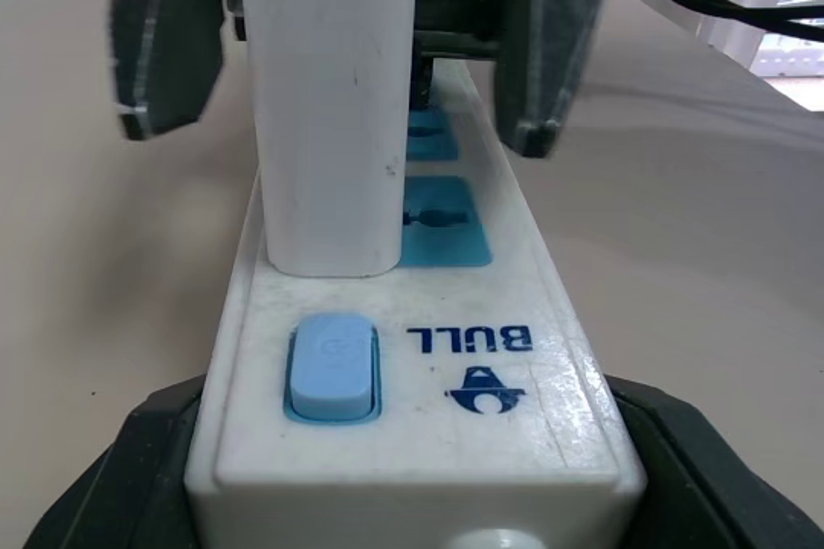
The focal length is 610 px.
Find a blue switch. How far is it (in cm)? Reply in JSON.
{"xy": [330, 369], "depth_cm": 7.9}
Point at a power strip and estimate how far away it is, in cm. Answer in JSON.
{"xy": [460, 421], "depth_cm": 7.6}
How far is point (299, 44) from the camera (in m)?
0.070
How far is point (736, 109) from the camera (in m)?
0.217
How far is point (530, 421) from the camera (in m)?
0.076
